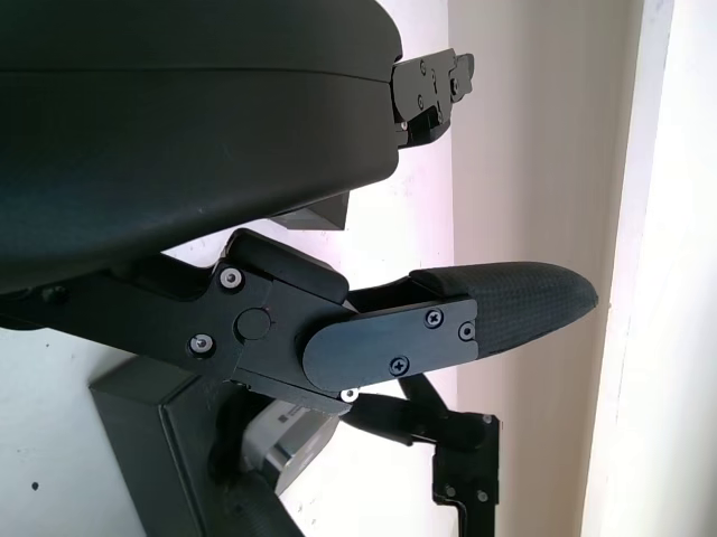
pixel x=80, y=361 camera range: 13.3 cm
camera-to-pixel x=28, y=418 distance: 12.2 cm
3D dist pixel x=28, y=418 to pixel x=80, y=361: 1.9 cm
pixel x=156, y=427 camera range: 12.5 cm
